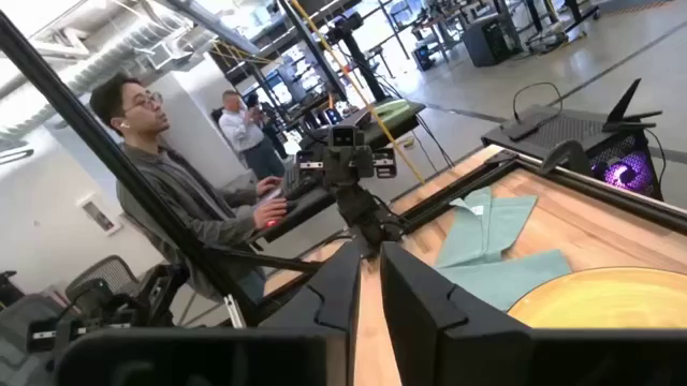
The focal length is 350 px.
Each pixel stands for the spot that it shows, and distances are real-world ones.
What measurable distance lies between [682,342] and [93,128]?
2.763 feet

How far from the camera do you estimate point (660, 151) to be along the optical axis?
1754 millimetres

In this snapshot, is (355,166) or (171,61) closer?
(355,166)

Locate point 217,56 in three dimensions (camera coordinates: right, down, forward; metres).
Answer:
(-1.798, -2.039, 5.073)

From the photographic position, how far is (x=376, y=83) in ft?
5.07

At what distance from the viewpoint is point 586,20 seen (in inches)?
156.56

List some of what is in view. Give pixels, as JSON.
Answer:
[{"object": "person", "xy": [171, 204]}]

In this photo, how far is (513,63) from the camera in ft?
13.83

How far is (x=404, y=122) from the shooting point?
46.22 inches

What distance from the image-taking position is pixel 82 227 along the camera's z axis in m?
4.78

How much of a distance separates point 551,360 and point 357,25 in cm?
155.4

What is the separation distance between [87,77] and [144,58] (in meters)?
0.83

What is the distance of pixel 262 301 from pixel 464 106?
3.54 metres

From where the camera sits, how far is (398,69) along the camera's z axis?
5095mm

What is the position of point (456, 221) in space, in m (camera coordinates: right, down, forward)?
(0.252, 0.056, 0.752)

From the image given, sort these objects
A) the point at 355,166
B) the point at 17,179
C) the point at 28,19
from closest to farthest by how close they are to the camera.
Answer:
the point at 355,166 < the point at 28,19 < the point at 17,179

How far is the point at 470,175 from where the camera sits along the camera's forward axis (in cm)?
85.3

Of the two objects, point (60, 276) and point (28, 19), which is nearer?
point (28, 19)
